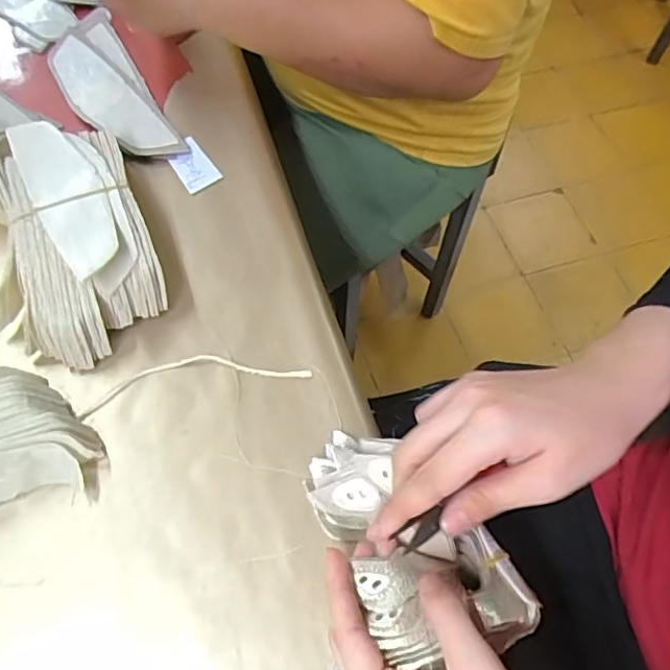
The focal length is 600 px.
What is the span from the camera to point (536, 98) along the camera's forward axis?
60.89 inches

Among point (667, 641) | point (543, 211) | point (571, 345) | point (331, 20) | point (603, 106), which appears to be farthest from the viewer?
point (603, 106)

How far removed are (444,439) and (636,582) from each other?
172mm

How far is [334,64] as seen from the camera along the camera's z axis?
45.3 cm

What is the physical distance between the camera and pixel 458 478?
0.292 meters

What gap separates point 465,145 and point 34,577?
0.556 meters

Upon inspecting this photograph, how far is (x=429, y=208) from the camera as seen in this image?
2.190ft

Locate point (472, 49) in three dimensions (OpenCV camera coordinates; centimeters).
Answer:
(10.1, -21.1, 44.3)

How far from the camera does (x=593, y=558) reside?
1.353ft

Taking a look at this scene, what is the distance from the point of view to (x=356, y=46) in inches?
17.59

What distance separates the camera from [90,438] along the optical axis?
35.6 centimetres

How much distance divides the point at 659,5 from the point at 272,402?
1.956 m

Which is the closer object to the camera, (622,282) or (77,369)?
(77,369)

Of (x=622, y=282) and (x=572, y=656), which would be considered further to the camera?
(x=622, y=282)

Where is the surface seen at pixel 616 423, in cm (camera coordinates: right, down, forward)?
(14.0, 4.4, 30.1)

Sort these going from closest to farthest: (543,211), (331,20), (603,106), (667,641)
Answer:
1. (667,641)
2. (331,20)
3. (543,211)
4. (603,106)

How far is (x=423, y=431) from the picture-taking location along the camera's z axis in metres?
0.314

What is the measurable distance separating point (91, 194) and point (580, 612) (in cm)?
42.4

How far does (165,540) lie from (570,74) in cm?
166.9

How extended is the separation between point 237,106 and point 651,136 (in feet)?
4.460

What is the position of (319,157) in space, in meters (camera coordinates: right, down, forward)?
(-0.016, -0.185, 0.624)

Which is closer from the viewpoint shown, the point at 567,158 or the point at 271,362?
the point at 271,362

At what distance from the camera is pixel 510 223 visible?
4.487 feet
